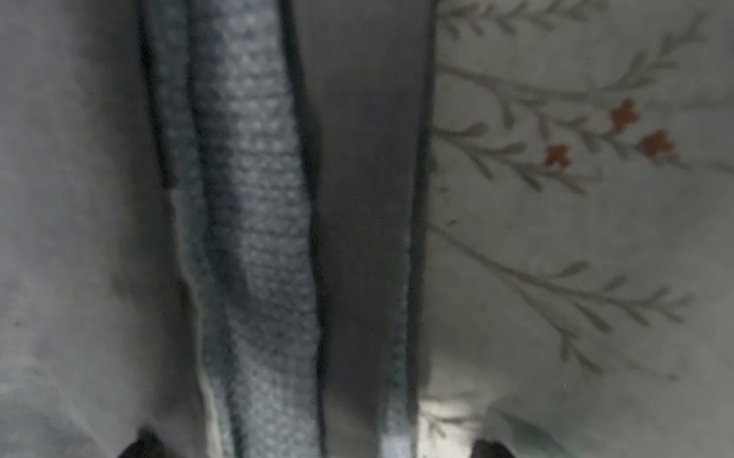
| lens-to-point [410, 367] distance (mm) | 95 |
| point [338, 438] depth beyond point [257, 158] (mm) | 27 |
| point [514, 27] range from camera (mm) | 68 |
| dist point [514, 27] to point [496, 2] (mm) | 4 |
